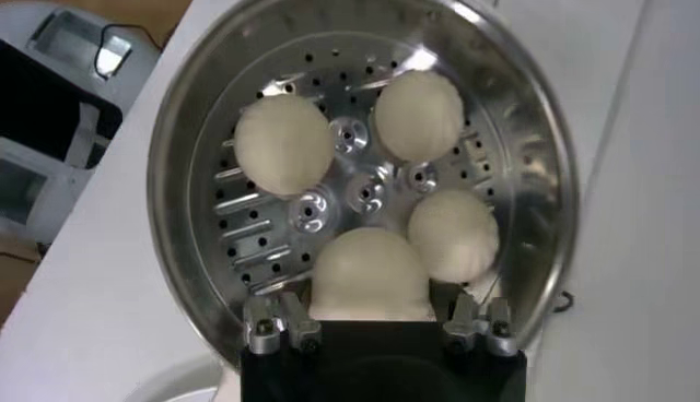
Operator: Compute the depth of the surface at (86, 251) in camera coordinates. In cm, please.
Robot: The surface at (86, 251) sits about 38.8 cm away.
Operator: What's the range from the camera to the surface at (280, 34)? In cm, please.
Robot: 28.2 cm.
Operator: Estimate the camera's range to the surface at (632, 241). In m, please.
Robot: 0.528 m from the camera.
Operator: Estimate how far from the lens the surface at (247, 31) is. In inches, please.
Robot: Maybe 9.7 in.
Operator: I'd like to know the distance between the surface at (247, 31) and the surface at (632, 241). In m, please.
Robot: Around 0.591 m, point to point.
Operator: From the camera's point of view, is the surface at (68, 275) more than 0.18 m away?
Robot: yep
